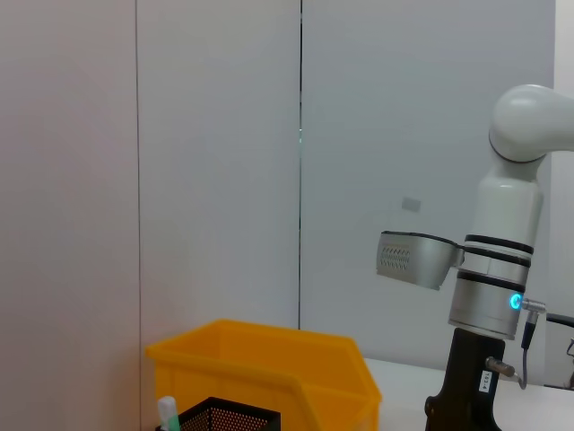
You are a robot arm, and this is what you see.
[request] Is the gap between the camera and the point at 85,99 smaller than 300 mm? Yes or no?
[reply] no
[request] From this vantage point, how far off is the point at 263,179, in mm? Digits only.
[reply] 877
[request] I'd like to know the distance between the point at 473,403 and the point at 422,186. (in mm) Digits only.
[reply] 465
[request] The point at 85,99 from the point at 48,325, distance, in mm? Digits only.
[reply] 227
[request] How much more distant from the viewpoint is the point at 369,150 than the point at 473,403, in mm? Digits only.
[reply] 441
[request] How far is it from the point at 369,150 over to the point at 178,77, in mm? Digits only.
[reply] 376
